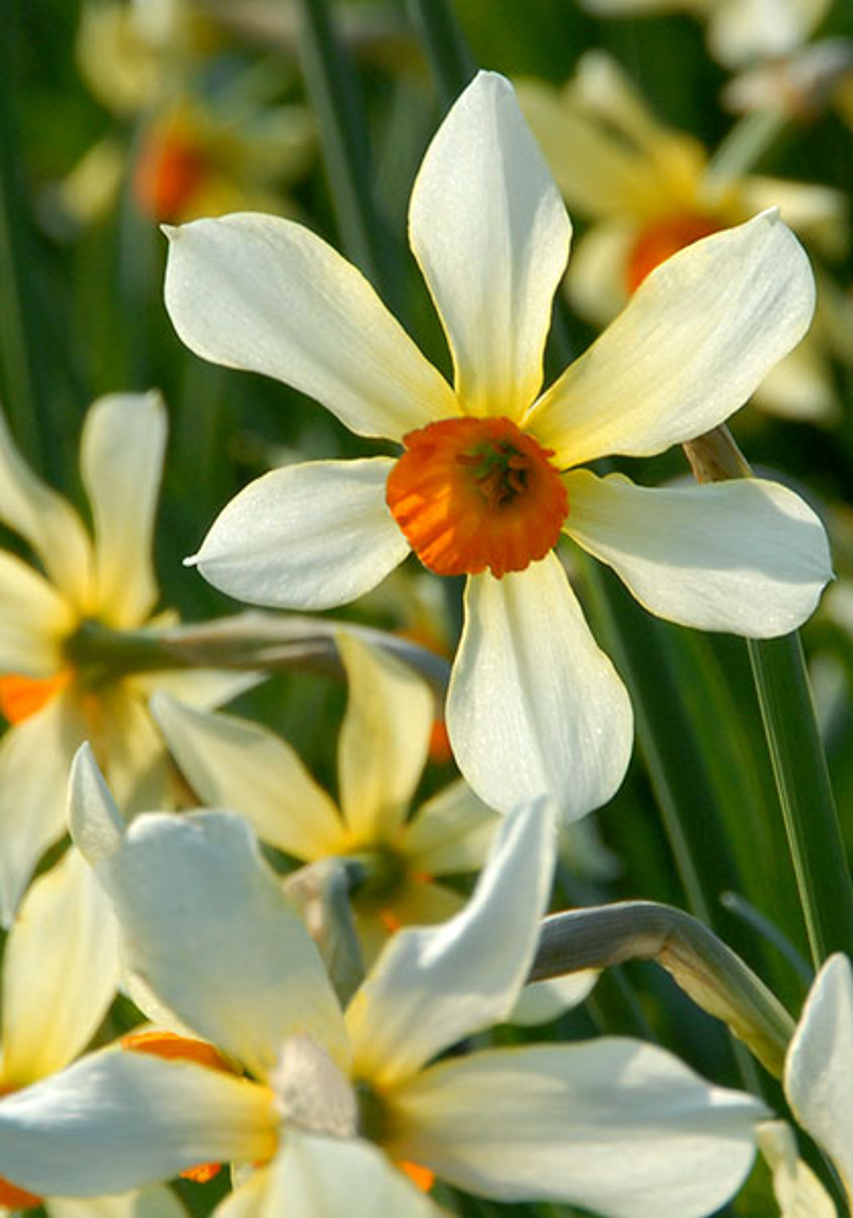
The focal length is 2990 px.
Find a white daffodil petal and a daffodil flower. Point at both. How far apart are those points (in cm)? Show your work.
White daffodil petal: at (490, 246), depth ≈ 32.8 cm
Daffodil flower: at (508, 445), depth ≈ 33.9 cm
Offset in the image plane ≈ 2.1 cm
Depth offset = 33.9 − 32.8 = 1.1 cm
Straight-line distance = √(offset in the image plane² + depth offset²) = √(2.1² + 1.1²) = 2.4 cm
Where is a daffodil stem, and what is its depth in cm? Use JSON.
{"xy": [677, 959], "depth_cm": 30.3}
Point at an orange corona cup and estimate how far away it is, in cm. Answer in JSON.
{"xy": [476, 496], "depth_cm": 34.1}
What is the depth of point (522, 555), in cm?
33.6
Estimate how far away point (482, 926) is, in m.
0.279
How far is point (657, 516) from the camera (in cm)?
32.9
